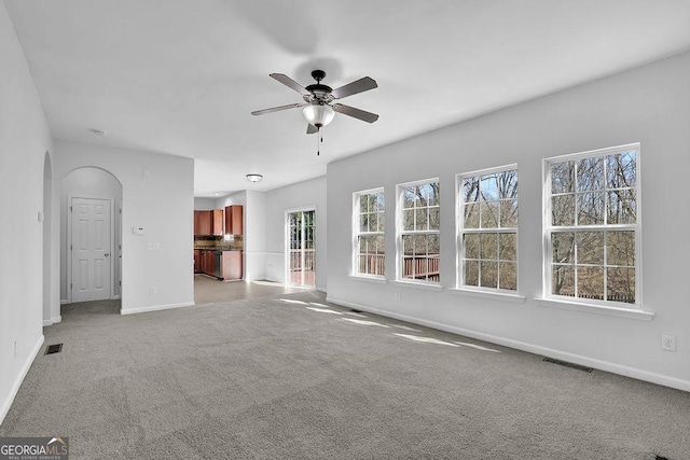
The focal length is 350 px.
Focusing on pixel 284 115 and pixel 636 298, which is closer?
pixel 636 298

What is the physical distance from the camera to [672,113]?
2.92m

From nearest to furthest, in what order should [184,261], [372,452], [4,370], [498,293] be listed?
[372,452]
[4,370]
[498,293]
[184,261]

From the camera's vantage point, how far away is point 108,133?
489 cm

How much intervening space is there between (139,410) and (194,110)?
312cm

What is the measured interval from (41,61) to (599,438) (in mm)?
5038

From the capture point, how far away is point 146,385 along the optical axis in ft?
9.69

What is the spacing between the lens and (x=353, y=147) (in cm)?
566

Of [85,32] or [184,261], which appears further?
[184,261]

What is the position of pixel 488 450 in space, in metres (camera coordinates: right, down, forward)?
(0.84, 1.29, 2.05)

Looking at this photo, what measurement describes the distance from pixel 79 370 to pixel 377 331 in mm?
3222

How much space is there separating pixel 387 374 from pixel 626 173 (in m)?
2.89

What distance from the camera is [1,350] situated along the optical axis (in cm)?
233

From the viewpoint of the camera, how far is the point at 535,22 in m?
2.46

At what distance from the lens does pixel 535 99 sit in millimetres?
3783

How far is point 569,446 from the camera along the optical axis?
2092 mm

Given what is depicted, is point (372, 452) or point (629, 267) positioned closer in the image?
point (372, 452)

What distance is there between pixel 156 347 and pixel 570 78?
5087 mm

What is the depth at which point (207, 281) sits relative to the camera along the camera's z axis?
33.2ft

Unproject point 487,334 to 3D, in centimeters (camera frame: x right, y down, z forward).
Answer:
(170, 125, 420)

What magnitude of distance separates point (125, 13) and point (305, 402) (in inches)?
118

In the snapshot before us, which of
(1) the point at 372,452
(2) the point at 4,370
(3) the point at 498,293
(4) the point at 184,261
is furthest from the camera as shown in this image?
(4) the point at 184,261

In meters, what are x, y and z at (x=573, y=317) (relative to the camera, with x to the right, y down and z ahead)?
(2.25, 0.86, 3.47)
